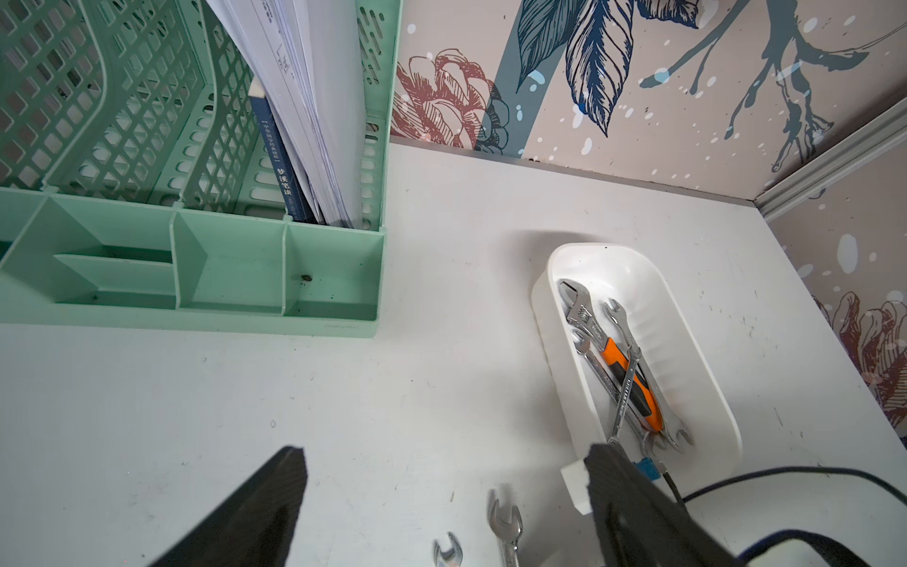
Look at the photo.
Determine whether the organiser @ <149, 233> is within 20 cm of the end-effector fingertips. No.
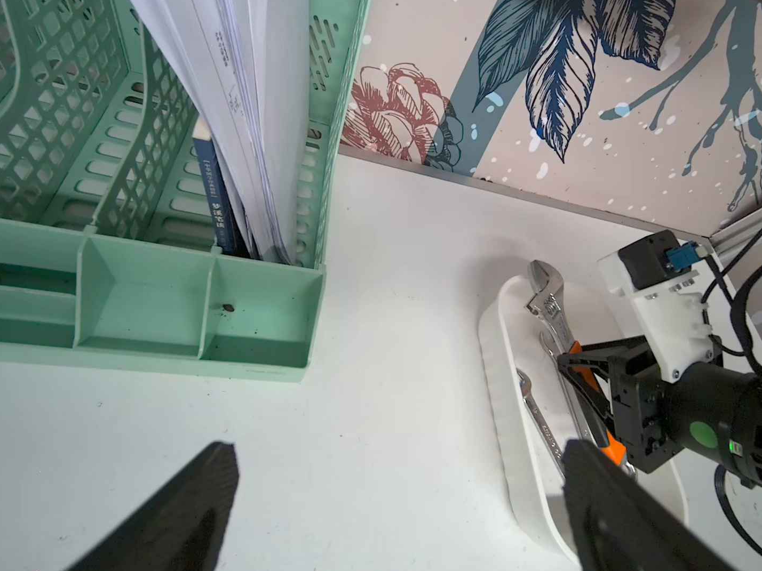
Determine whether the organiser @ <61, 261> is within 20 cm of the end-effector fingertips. No.
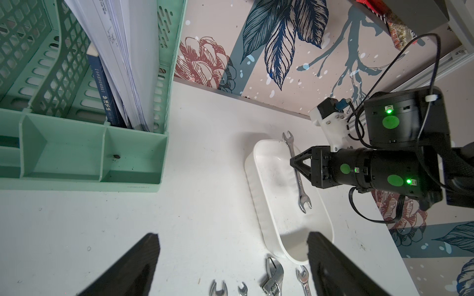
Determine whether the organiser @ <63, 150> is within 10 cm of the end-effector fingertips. No.
